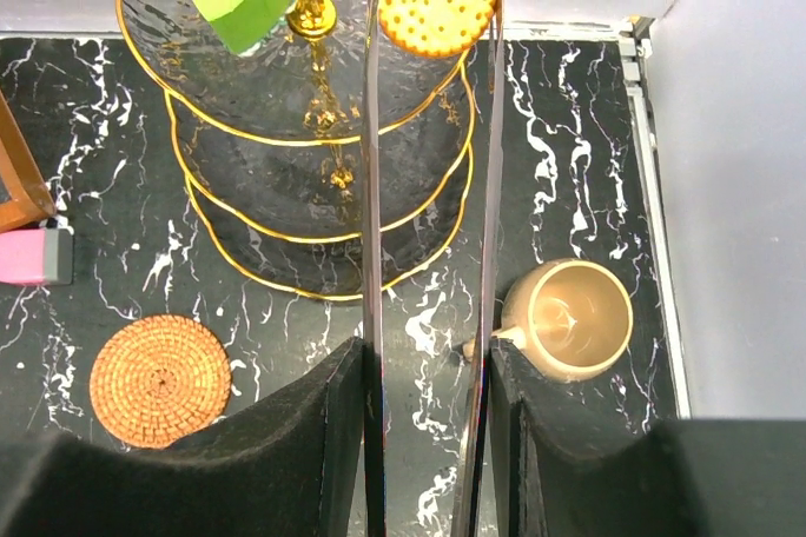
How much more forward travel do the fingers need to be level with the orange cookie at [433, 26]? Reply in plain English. In the pointing direction, the distance still to close between the jaws and the orange cookie at [433, 26] is 64 millimetres.
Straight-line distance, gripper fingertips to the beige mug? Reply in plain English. Distance from the fingertips to the beige mug: 335 millimetres.
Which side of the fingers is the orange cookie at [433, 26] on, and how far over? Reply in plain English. In the left-right direction, the orange cookie at [433, 26] is displaced from the claw by 3 millimetres to the right.
